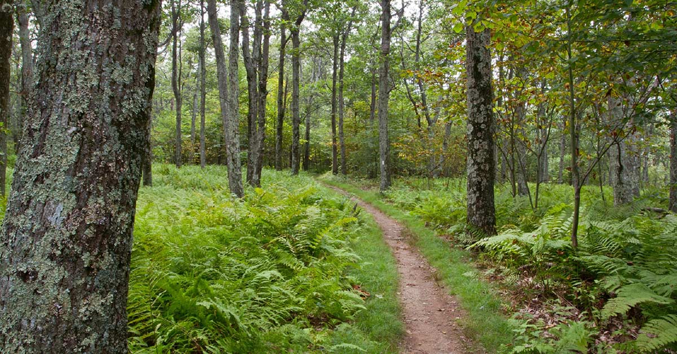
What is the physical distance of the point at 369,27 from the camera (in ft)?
89.5

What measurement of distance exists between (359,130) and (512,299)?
1043 inches

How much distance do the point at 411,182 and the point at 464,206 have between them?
11324 millimetres

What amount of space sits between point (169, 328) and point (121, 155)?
2109 millimetres

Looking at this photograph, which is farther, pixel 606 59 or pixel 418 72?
pixel 418 72

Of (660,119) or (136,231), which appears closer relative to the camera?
(136,231)

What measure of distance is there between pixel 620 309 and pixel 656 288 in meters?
0.82

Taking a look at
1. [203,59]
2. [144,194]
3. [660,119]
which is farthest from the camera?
[203,59]

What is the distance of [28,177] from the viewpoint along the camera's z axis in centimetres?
212

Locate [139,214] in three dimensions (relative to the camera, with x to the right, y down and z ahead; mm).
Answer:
(-3322, 627, 6250)

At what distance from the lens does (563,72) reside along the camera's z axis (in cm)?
746

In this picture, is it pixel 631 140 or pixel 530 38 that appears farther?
pixel 631 140

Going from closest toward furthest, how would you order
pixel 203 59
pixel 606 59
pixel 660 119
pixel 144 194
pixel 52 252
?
pixel 52 252 < pixel 606 59 < pixel 660 119 < pixel 144 194 < pixel 203 59

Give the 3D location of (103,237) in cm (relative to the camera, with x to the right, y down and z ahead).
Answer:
(-135, 35, 215)

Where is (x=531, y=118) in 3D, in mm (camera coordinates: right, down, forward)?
(5209, -1589, 10086)

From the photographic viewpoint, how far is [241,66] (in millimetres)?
36406

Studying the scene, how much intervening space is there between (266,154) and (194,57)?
41.0ft

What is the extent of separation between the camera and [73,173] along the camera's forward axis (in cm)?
209

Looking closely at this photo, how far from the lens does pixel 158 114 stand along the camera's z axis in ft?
154

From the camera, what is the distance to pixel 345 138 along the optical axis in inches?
1177

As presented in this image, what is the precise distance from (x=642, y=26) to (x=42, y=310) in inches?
297

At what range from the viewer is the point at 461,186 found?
18.6 meters

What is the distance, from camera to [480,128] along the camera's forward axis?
789cm
